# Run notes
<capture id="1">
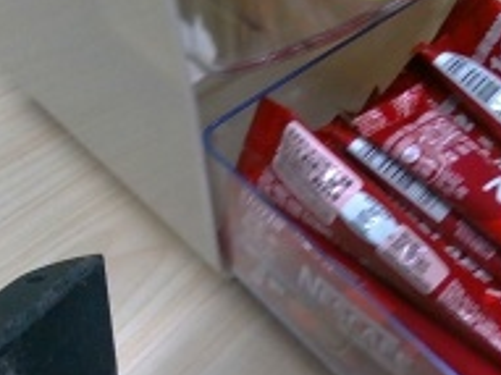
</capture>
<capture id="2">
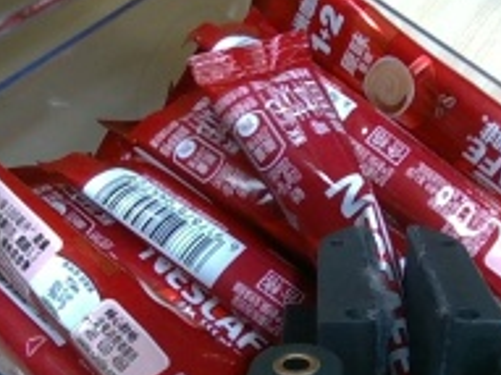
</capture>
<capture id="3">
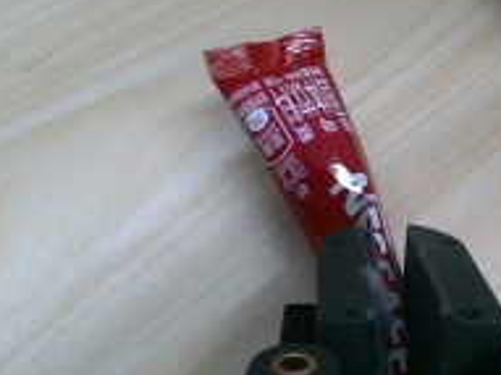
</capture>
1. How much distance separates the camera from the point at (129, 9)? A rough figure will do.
16 cm
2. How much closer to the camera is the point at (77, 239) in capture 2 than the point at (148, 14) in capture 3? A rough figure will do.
7 cm
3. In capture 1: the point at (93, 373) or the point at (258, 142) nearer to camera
The point at (93, 373)
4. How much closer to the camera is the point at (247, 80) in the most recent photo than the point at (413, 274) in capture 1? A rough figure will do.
3 cm
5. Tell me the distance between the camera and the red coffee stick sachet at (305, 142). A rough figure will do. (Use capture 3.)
10 cm
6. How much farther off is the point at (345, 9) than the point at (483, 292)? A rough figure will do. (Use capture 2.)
7 cm
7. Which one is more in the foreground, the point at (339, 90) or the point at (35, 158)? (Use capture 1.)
The point at (339, 90)
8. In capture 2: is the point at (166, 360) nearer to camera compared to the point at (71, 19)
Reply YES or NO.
YES
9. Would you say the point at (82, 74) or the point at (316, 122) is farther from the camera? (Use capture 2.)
The point at (82, 74)
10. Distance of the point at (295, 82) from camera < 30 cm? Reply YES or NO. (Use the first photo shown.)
YES
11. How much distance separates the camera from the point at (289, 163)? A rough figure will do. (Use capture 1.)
15 cm
